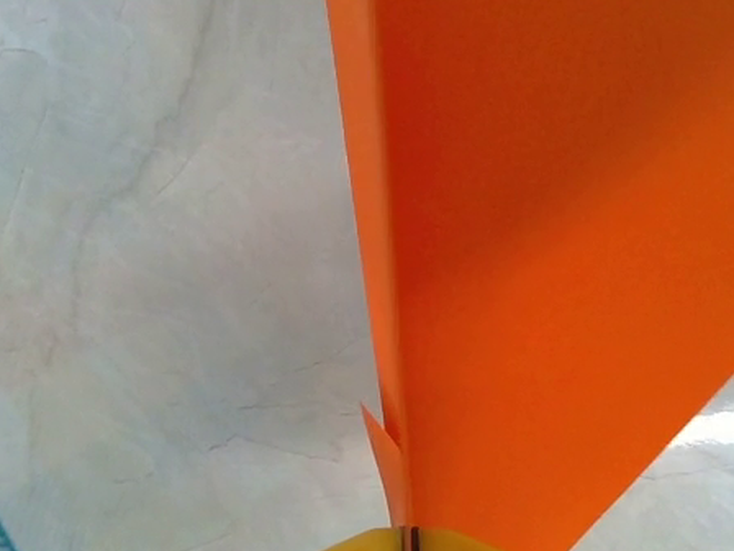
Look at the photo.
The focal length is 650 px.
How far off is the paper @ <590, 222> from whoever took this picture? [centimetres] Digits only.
14.2
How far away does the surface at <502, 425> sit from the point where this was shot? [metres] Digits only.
0.151
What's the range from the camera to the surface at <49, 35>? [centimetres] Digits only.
27.2
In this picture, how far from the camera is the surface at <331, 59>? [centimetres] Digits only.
19.9
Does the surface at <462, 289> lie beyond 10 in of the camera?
no
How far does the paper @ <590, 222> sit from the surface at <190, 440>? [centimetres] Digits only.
24.4
